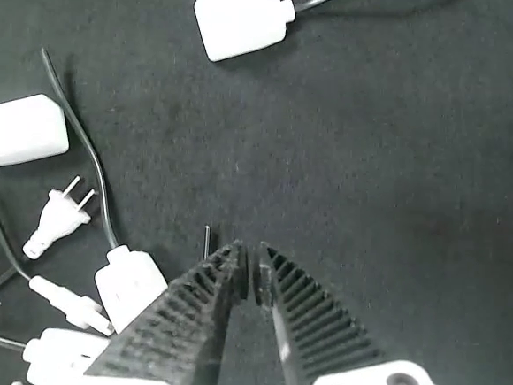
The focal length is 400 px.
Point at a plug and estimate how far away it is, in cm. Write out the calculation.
Position in the image: (56, 216)
Endpoints: (46, 203), (68, 235)
Apparent span = √((68 - 46)² + (235 - 203)²) = 39 px
Physical span ≈ 2.2 cm
Distance from the camera = focal length · physical span / apparent span = 400 · 2.2 / 39 = 22.6 cm
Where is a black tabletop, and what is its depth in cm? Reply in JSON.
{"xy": [423, 172], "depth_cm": 23.1}
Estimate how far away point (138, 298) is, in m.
0.210
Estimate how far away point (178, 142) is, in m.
0.241
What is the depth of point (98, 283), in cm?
21.6
